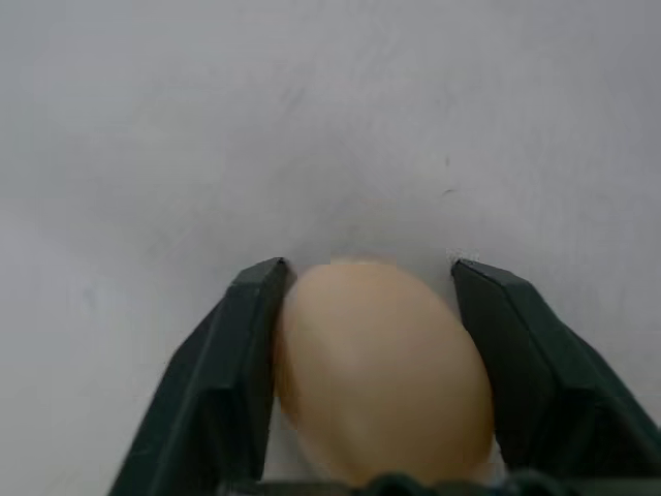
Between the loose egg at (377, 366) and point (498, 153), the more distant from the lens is point (498, 153).
